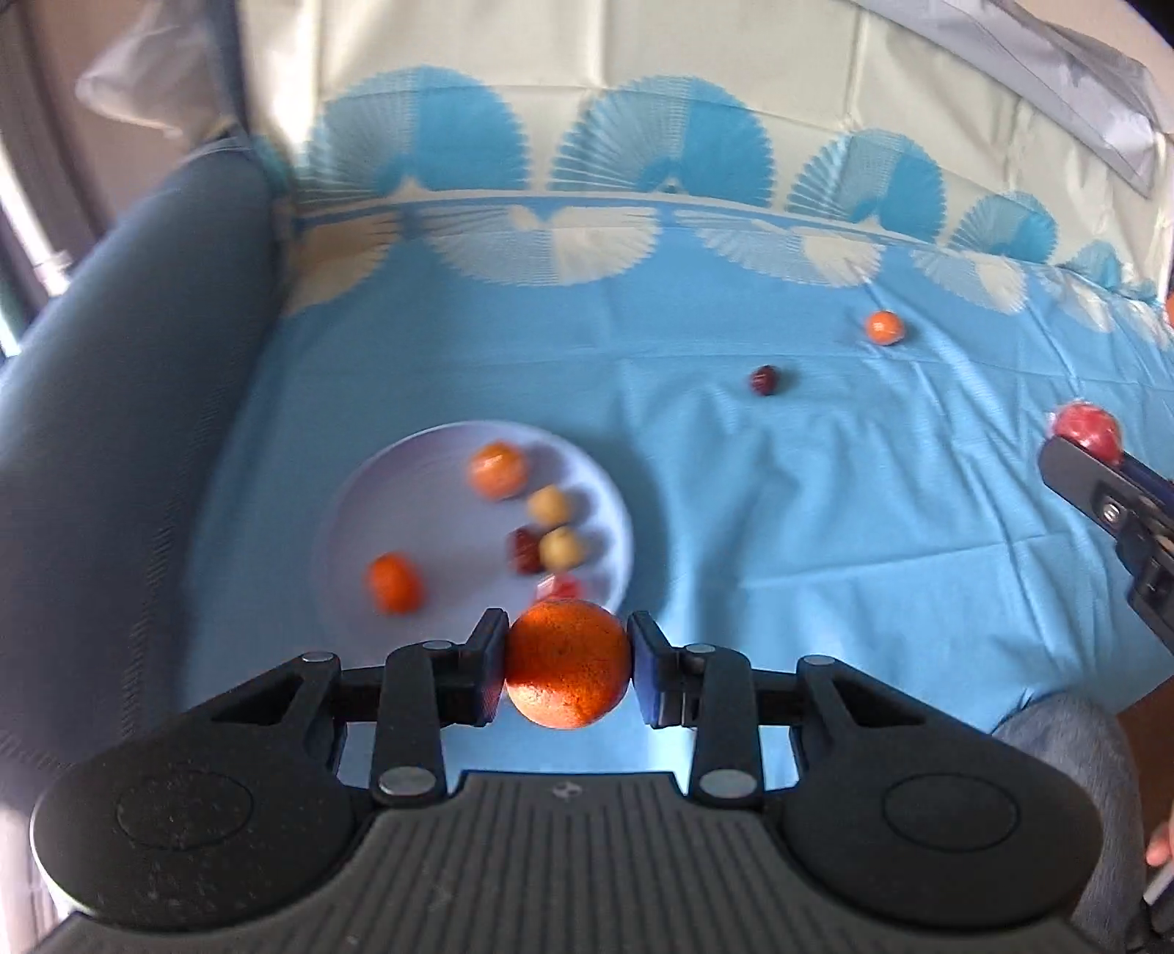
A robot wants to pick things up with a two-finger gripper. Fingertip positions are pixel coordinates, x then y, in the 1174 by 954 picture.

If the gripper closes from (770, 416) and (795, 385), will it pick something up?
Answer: No

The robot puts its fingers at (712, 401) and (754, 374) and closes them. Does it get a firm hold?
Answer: No

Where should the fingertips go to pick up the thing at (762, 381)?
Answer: [[740, 371], [786, 403]]

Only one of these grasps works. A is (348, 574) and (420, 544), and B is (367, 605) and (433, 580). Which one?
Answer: B

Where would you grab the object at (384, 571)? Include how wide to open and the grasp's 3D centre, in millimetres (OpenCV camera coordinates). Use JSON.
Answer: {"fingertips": [[362, 609], [434, 570]], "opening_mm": 50, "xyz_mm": [-102, 59, 309]}

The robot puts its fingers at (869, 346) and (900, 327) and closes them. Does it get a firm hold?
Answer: Yes

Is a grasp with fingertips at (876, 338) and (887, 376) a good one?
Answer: No

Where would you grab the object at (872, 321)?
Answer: [[852, 322], [911, 344]]

